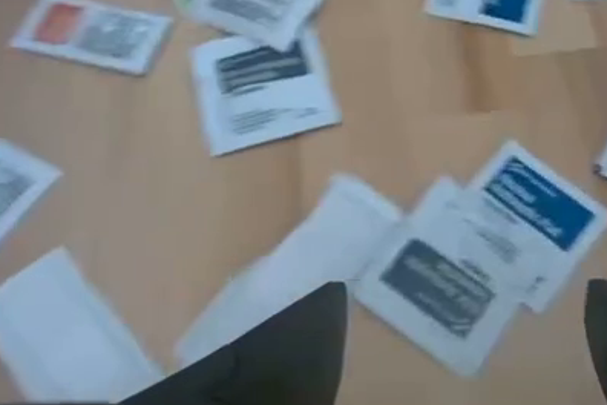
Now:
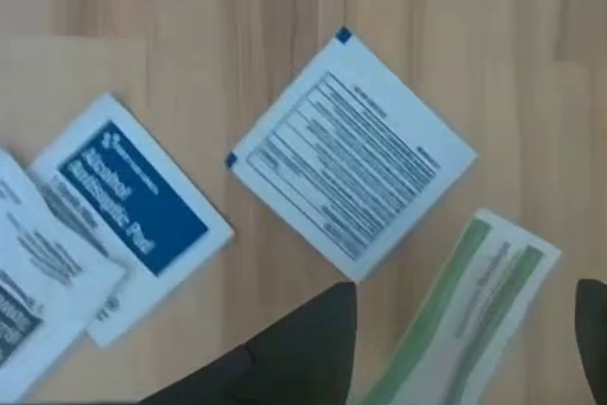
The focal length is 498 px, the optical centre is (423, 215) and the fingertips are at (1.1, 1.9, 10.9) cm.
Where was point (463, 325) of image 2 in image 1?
out of view
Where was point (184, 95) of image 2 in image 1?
[556, 135]
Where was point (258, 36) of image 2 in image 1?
[592, 96]
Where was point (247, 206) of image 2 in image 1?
out of view
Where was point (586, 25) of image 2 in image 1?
out of view
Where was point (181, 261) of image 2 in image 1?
[581, 239]
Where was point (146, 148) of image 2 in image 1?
[539, 168]
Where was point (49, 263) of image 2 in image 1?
[493, 251]
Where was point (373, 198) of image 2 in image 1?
out of view
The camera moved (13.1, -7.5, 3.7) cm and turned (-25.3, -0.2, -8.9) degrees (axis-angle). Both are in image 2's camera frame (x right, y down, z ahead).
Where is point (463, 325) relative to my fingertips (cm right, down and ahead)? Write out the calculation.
Same point in image 1: out of view, so can't triangulate
Estimated depth: about 14.0 cm
Right of the camera = (x - centre x) * depth / focal length = (463 - 423) * 14.0 / 498 = 1.1 cm
Down from the camera = (y - centre y) * depth / focal length = (325 - 215) * 14.0 / 498 = 3.1 cm
Offset = (right, down, depth) - fingertips = (1.1, 3.1, 14.0) - (1.1, 1.9, 10.9) = (0.0, 1.2, 3.1) cm
Is that point where the fingertips would close? no
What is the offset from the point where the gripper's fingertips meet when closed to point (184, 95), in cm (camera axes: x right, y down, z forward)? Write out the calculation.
Same point in image 1: (556, 135)
Lens distortion: small
With the camera's turn undone = (556, 135) rotated by (25.3, 0.2, 8.9) degrees = (615, -97)
Disparity in x = 615 - 184 = 431 px
Pixels from centre = 615 - 423 = 192 px
Depth = (focal length * move right - pixels from centre * move ahead) / disparity = (498 * 13.1 - 192 * 3.7) / 431 = (6523.8 - 710.4) / 431 = 5813.4 / 431 = 13.5 cm
Right of the camera = (x - centre x) * depth / focal length = (184 - 423) * 13.5 / 498 = -6.5 cm
Down from the camera = (y - centre y) * depth / focal length = (95 - 215) * 13.5 / 498 = -3.3 cm
Offset = (right, down, depth) - fingertips = (-6.5, -3.3, 13.5) - (1.1, 1.9, 10.9) = (-7.6, -5.2, 2.6) cm
Is that point where the fingertips would close? no
